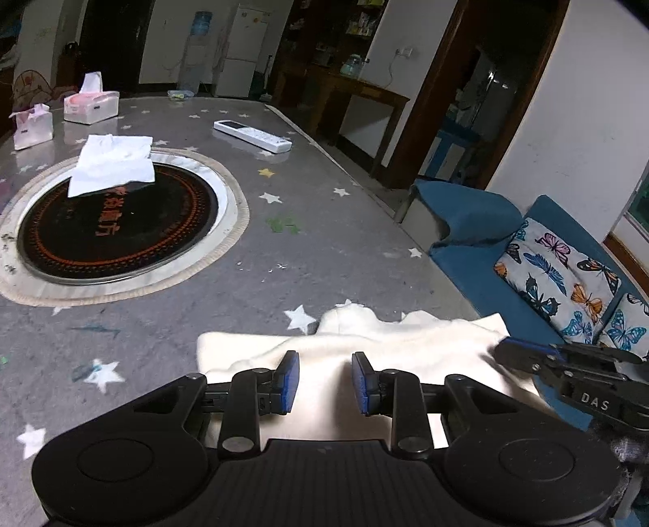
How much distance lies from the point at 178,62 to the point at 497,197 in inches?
171.84

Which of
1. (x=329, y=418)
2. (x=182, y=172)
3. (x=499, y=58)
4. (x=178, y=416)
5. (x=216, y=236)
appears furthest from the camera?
(x=499, y=58)

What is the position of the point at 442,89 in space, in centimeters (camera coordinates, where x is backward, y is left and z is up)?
(-183.7, -89.1, 150.7)

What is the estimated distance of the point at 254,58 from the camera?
128.02 inches

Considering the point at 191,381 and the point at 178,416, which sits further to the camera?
the point at 191,381

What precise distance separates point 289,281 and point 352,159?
2721 millimetres

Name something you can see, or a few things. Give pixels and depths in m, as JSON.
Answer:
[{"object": "blue sofa", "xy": [487, 243], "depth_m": 1.227}, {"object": "round black hotplate", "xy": [118, 227], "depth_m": 0.236}, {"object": "grey star-patterned table", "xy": [316, 251], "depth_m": 0.292}, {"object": "cream-white garment", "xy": [390, 345], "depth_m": 0.194}, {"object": "white tissue", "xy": [112, 164], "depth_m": 0.298}, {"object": "white remote", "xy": [252, 136], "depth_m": 0.455}]

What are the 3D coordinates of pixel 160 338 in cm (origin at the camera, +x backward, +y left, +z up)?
(-17.3, 10.8, -3.5)

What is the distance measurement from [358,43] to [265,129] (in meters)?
2.861

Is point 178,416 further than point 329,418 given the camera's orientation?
No

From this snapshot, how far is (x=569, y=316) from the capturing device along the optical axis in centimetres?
94.0

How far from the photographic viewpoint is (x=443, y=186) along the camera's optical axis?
42.63 inches

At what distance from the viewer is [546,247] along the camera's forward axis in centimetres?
113.2

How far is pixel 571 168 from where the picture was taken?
112.2cm

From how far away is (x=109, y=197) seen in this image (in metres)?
0.263

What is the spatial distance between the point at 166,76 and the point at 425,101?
11.878 ft

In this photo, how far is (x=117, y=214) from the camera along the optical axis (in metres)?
0.248

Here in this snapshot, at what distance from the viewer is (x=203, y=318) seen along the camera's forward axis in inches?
7.71
